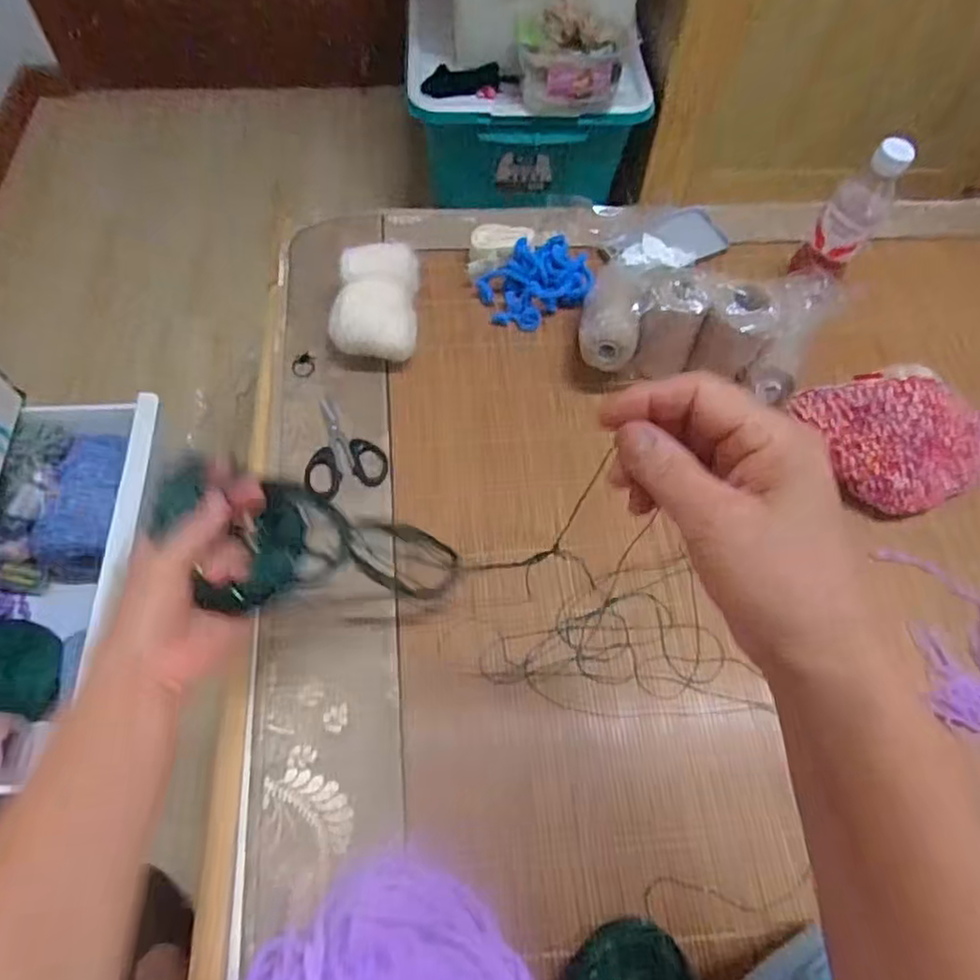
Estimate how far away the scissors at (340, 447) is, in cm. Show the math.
Edges: (327, 399), (327, 499)
Real size across the view ~ 9.7 cm
Apparent size = 499 - 399 = 100 px
Focal length ~ 660 px
Distance = focal length * real size / apparent size = 660 * 9.7 / 100 = 64.0 cm
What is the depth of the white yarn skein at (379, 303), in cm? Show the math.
Edges: (373, 243), (373, 359)
Real size across the view ~ 12.0 cm
Apparent size = 359 - 243 = 116 px
Distance = focal length * real size / apparent size = 660 * 12.0 / 116 = 68.3 cm
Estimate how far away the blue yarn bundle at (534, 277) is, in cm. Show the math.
Edges: (486, 306), (583, 253)
Real size across the view ~ 12.1 cm
Apparent size = sqrt((583 - 486)**2 + (306 - 253)**2) = 111 px
Distance = focal length * real size / apparent size = 660 * 12.1 / 111 = 71.9 cm
